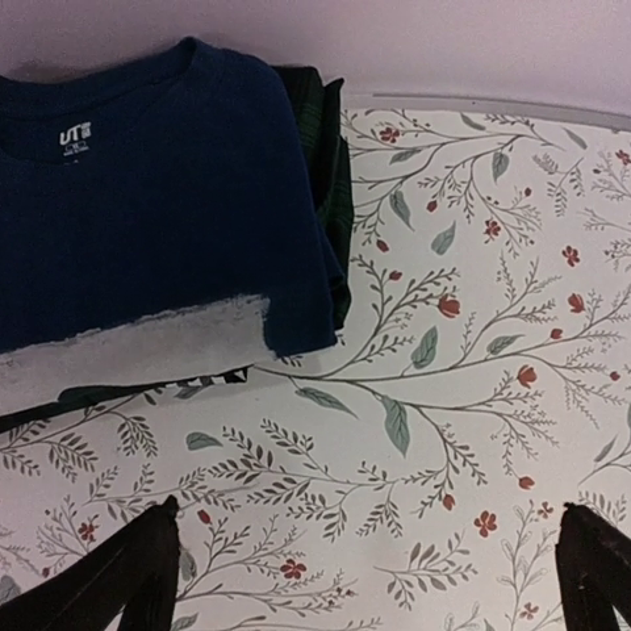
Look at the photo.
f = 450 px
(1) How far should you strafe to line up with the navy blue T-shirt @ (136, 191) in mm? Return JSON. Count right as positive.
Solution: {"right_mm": -117}
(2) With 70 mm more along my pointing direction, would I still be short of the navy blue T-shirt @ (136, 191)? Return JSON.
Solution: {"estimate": true}
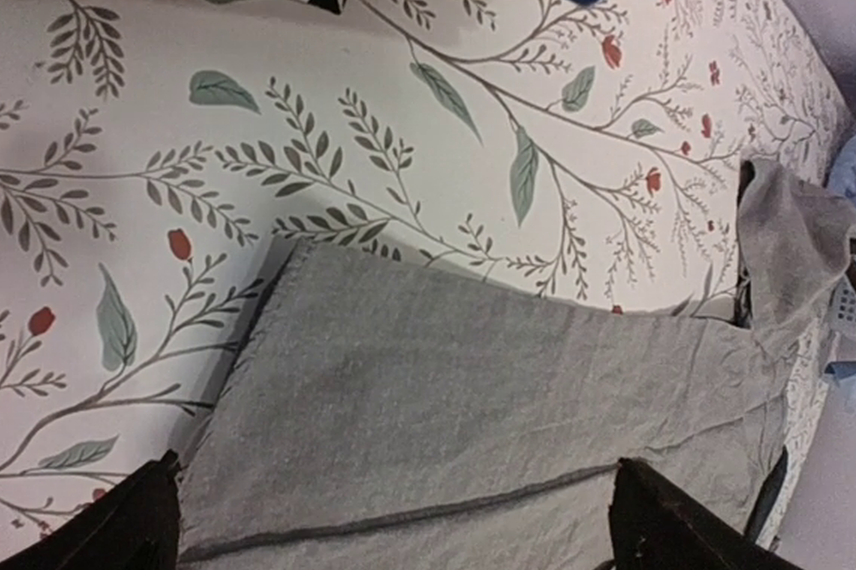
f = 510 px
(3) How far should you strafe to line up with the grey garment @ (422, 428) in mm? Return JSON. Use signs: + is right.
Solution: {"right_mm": 11}
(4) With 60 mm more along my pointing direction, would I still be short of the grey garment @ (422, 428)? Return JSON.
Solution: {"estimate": true}
